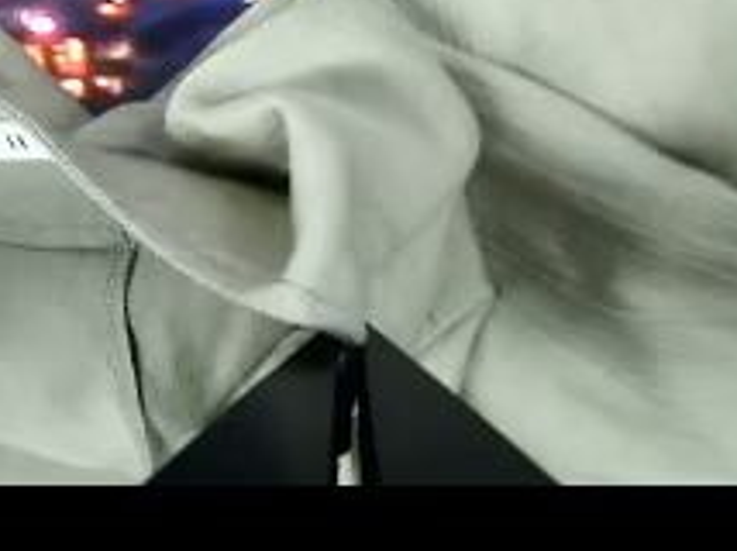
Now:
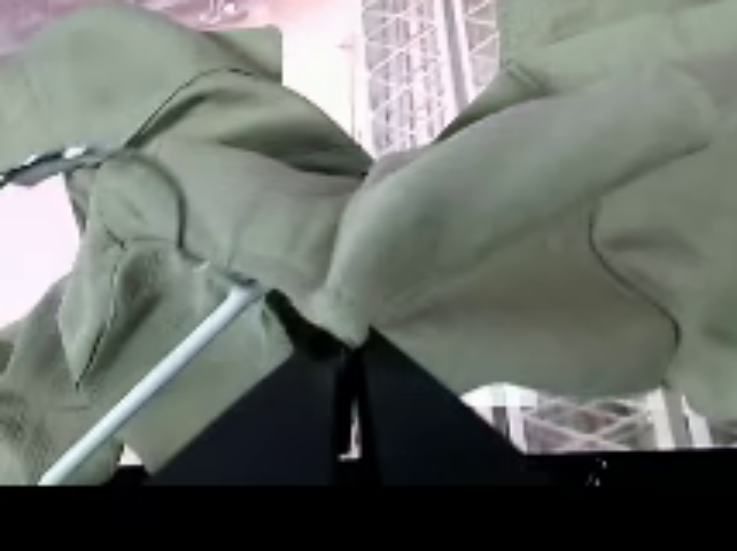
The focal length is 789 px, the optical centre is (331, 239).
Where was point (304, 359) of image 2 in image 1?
on the gripper
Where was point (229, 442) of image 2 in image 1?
on the gripper
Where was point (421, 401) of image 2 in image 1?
on the gripper
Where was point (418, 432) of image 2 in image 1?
on the gripper
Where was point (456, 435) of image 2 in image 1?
on the gripper
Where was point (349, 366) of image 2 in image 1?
on the gripper
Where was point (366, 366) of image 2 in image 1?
on the gripper
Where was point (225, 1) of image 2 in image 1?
out of view
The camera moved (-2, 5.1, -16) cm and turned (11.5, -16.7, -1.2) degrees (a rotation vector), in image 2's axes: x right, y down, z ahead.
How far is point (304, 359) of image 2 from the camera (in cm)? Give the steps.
Match in image 1: it moves with the camera, so can't triangulate
Depth ≈ 14.1 cm
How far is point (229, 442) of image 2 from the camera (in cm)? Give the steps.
Match in image 1: it moves with the camera, so can't triangulate
Depth ≈ 10.9 cm
